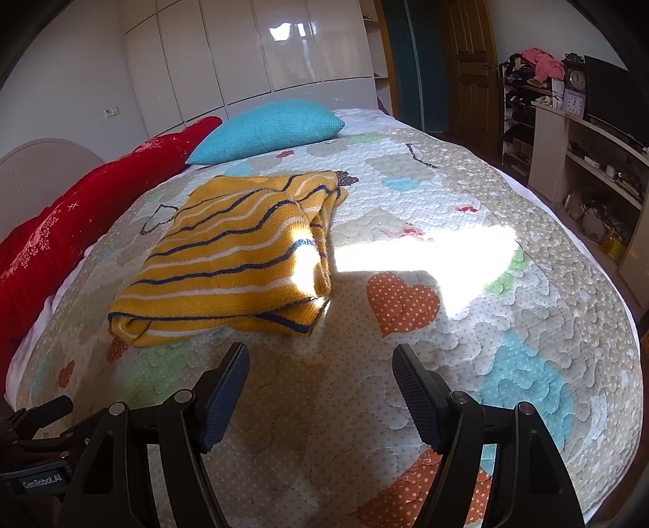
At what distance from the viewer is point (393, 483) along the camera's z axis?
93mm

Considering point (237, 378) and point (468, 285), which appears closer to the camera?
point (237, 378)

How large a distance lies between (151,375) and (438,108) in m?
3.495

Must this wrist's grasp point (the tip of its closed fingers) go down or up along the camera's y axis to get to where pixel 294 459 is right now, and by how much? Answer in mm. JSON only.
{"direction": "down", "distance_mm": 64}

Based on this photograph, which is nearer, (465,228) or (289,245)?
(289,245)

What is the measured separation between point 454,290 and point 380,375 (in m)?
0.090

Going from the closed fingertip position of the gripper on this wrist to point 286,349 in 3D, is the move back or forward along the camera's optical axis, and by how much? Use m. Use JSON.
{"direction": "forward", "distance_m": 0.040}

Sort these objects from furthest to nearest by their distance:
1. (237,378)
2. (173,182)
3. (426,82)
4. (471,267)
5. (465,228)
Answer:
(426,82) > (173,182) > (465,228) > (471,267) > (237,378)

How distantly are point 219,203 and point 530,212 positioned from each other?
374 mm

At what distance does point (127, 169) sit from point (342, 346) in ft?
2.761

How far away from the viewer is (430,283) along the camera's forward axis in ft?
0.606

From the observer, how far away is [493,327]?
0.142 metres

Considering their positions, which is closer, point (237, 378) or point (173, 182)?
point (237, 378)

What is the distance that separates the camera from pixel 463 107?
1.933 metres

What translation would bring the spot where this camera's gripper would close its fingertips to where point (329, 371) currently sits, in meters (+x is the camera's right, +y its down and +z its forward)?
(0.004, 0.021, 0.022)

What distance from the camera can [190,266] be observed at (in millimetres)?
191

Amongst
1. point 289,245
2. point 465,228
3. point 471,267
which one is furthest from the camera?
point 465,228

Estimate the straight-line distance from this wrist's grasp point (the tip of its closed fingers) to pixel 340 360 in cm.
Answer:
3.2

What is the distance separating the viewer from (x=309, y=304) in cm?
16.8

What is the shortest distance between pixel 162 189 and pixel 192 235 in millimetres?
507

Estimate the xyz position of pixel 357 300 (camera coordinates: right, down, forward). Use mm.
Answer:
(28, 16, 188)

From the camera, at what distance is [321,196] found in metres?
0.227

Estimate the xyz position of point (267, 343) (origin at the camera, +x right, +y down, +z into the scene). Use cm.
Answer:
(-3.8, 4.6, 17.5)

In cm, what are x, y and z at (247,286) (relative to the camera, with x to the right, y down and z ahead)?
(-4.8, 0.4, 16.0)

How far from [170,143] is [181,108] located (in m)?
1.464

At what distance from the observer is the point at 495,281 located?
170 mm

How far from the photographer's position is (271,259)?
167 mm
